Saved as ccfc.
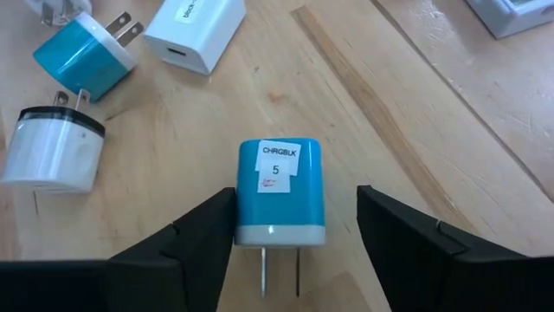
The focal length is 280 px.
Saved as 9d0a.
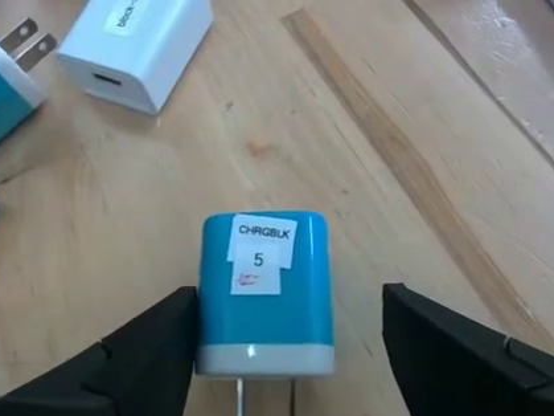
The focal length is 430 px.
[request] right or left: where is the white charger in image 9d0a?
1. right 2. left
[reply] 2
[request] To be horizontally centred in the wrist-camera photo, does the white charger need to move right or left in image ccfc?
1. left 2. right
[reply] 2
